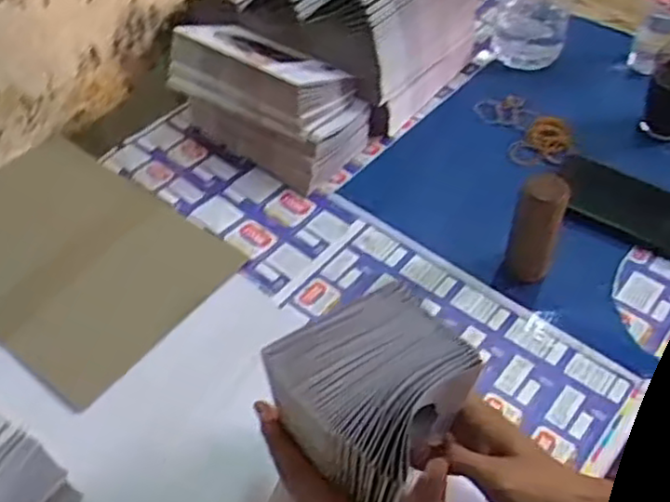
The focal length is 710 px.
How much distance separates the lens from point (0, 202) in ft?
2.51

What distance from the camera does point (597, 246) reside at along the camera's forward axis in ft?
2.23

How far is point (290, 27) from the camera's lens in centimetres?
76.2

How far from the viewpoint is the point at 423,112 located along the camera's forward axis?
832 mm

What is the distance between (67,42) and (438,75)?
414 millimetres

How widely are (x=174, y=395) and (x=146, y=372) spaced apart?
0.116ft

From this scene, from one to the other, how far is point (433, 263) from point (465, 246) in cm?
3.7

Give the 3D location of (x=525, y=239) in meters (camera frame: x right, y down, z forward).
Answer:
(0.169, -0.010, 0.631)

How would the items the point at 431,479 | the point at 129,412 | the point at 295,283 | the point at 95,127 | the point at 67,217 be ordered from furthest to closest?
the point at 95,127, the point at 67,217, the point at 295,283, the point at 129,412, the point at 431,479

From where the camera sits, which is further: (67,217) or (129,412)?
(67,217)

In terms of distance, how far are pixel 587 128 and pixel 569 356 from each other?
30.5 centimetres

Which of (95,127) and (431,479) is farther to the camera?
(95,127)

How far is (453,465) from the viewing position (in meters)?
0.45

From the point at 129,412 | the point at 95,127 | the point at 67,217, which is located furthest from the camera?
the point at 95,127

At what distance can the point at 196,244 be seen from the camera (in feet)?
2.32

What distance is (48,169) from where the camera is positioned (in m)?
0.77

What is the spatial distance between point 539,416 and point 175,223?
393 millimetres

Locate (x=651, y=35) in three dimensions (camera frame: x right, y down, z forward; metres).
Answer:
(0.360, -0.245, 0.807)

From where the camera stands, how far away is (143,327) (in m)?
0.69

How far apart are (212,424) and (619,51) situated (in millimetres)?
648

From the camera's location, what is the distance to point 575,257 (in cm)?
67.3

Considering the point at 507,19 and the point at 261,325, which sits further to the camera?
the point at 507,19

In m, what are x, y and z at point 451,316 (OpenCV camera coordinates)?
(0.106, 0.060, 0.646)
